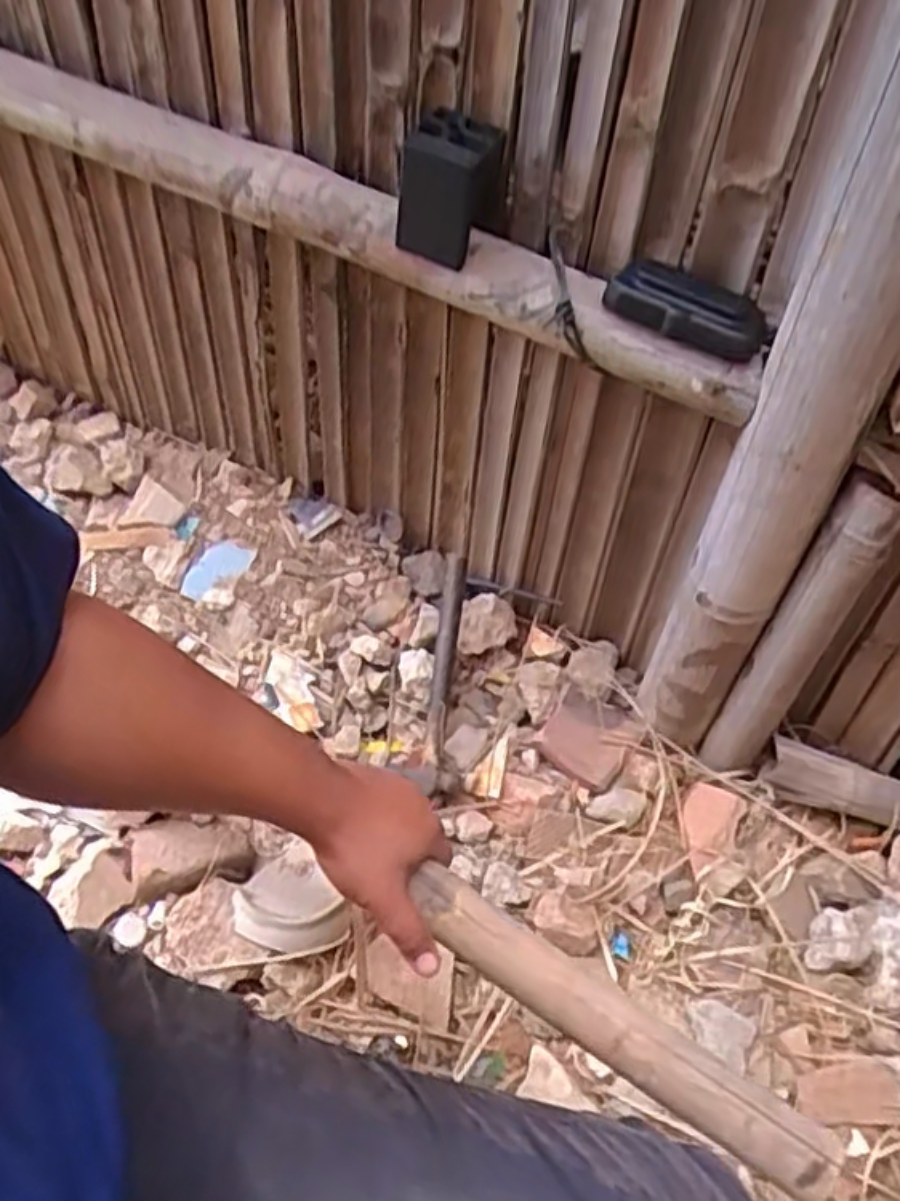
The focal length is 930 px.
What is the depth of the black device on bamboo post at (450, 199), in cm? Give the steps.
Edge pixels: (458, 112), (440, 266)
Actual span ≈ 10.9 cm
Span in pixels = √((458 − 440)² + (266 − 112)²) = 155 px
Distance from the camera = focal length × actual span / span in pixels = 930 × 10.9 / 155 = 65.4 cm
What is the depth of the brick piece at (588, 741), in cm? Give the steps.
Edge pixels: (549, 715), (623, 764)
Actual span ≈ 8.5 cm
Span in pixels = √((623 − 549)² + (764 − 715)²) = 89 px
Distance from the camera = focal length × actual span / span in pixels = 930 × 8.5 / 89 = 88.8 cm
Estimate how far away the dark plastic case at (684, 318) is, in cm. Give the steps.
Edge pixels: (608, 280), (764, 344)
Actual span ≈ 11.6 cm
Span in pixels = √((764 − 608)² + (344 − 280)²) = 169 px
Distance from the camera = focal length × actual span / span in pixels = 930 × 11.6 / 169 = 63.8 cm
